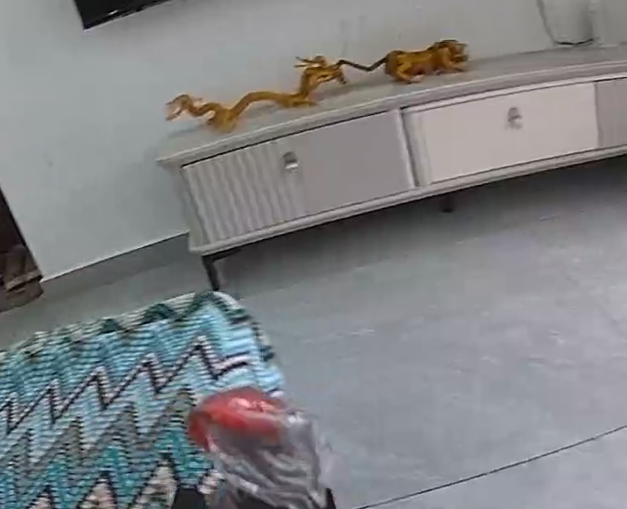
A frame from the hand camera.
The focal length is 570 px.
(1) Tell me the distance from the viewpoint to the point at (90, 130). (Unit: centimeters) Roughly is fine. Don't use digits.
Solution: one hundred sixty-three centimetres
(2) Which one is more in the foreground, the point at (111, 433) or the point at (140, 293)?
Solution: the point at (111, 433)
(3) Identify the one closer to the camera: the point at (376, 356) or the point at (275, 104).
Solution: the point at (376, 356)
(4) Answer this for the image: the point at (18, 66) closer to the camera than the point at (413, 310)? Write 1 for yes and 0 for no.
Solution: 0
